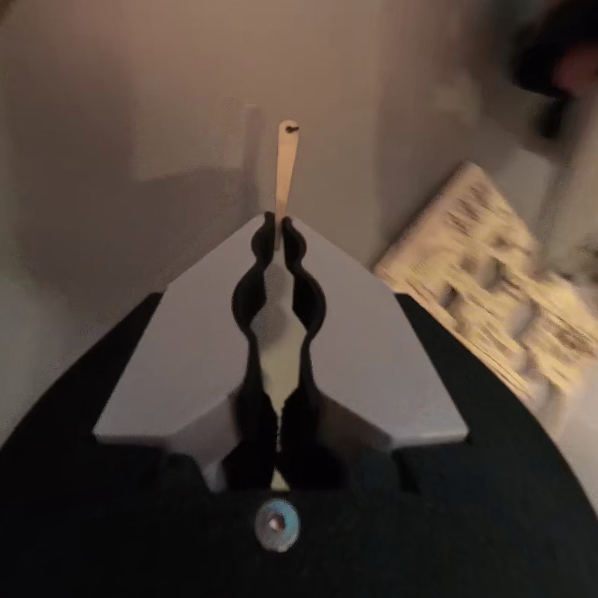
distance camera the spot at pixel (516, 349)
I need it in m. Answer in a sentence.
From the lens, the spot at pixel (516, 349) is about 0.247 metres away.
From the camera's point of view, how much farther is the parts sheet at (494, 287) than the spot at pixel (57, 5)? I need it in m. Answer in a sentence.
Relative to the camera, the parts sheet at (494, 287) is deeper than the spot at pixel (57, 5) by 0.094 metres.
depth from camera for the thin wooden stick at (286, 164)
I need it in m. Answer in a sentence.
Relative to the camera, the thin wooden stick at (286, 164) sits at a depth of 0.146 metres.
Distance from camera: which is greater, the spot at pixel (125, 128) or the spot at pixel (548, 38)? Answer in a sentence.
Comparing the spot at pixel (548, 38) and the spot at pixel (125, 128), the more distant object is the spot at pixel (125, 128).
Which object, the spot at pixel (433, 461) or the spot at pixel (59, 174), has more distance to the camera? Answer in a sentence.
Between the spot at pixel (433, 461) and the spot at pixel (59, 174), the more distant from the lens is the spot at pixel (59, 174).
